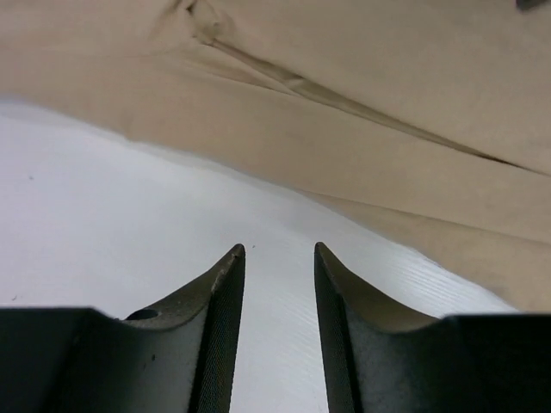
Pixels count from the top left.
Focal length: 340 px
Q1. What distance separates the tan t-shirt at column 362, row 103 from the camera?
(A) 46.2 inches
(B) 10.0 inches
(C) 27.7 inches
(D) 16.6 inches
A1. B

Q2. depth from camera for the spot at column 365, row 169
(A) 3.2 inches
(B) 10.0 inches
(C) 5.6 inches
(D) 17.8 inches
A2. B

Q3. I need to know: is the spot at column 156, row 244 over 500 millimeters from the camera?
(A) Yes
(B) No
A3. B

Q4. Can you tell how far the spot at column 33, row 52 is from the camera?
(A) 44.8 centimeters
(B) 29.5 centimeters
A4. B

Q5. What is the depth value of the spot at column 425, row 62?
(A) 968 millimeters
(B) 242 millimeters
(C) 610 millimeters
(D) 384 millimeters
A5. B

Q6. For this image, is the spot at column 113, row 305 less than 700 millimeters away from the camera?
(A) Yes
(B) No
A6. A

